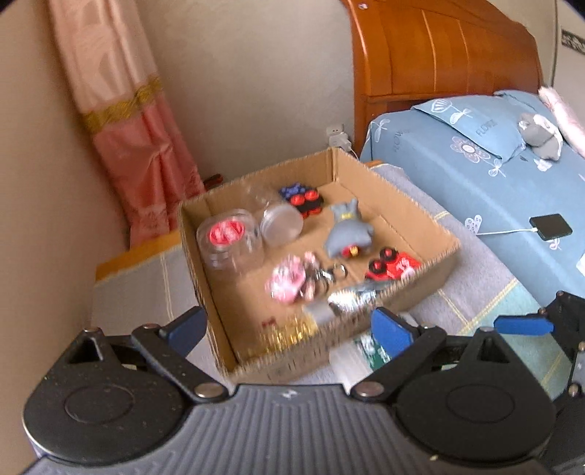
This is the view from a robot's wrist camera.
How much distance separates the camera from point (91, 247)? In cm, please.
46.8 centimetres or so.
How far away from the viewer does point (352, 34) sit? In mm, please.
Roughly 747 millimetres.
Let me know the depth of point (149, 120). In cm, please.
The camera is 55.2 centimetres from point (149, 120).
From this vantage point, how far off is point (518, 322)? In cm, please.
Estimated at 15.7 centimetres.
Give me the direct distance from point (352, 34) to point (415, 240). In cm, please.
They're about 88.0 centimetres apart.
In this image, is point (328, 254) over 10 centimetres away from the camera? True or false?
True
